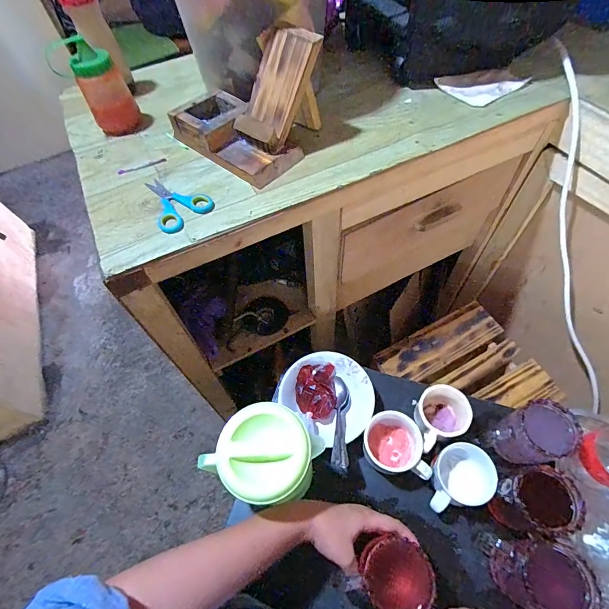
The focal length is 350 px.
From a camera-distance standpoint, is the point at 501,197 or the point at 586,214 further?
the point at 501,197

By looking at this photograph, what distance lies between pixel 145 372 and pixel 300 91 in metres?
1.349

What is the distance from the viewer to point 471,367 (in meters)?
0.785

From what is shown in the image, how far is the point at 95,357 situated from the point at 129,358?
0.156m

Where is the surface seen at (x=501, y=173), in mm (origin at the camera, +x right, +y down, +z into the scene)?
(392, -260, 694)

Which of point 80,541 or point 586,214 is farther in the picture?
point 80,541

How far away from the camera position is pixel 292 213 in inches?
19.51

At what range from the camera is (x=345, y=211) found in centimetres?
54.4

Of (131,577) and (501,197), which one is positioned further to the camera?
(501,197)

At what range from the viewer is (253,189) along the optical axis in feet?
1.652

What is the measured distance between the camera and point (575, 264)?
709mm

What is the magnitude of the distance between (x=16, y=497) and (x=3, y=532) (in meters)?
0.109

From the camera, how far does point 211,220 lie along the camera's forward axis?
46.7 cm

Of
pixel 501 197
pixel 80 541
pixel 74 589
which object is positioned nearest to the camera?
pixel 74 589

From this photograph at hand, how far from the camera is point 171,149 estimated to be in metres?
0.574

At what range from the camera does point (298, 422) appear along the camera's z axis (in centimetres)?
42.2

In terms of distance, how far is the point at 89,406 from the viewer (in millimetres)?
1449

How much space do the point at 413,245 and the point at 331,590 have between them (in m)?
0.596

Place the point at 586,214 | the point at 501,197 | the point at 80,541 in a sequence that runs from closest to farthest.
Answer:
1. the point at 586,214
2. the point at 501,197
3. the point at 80,541

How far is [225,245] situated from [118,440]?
125.1 centimetres

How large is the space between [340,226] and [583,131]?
44.7 cm

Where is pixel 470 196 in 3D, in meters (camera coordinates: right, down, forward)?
(0.333, -0.215, 0.698)

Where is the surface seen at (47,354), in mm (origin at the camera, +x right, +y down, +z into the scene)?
(-1153, 222, 1564)
